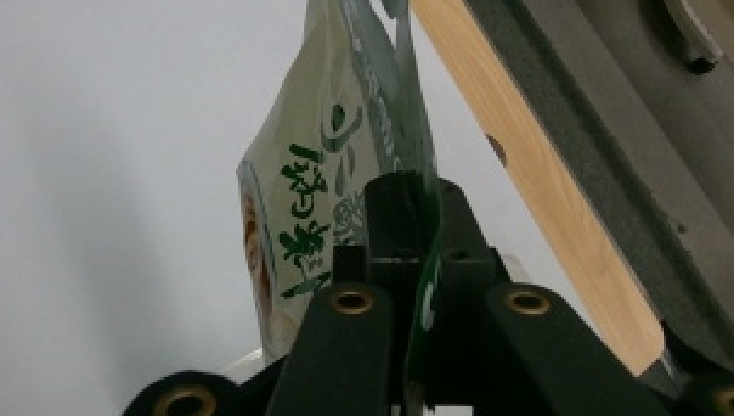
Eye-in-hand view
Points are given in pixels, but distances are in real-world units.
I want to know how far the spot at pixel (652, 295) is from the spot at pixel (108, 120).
They're about 52.4 inches apart.
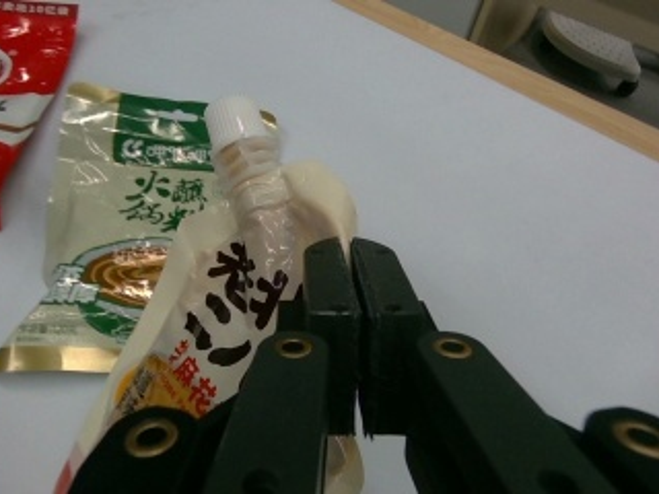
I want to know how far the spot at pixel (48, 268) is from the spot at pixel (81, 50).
They're about 8.5 inches apart.
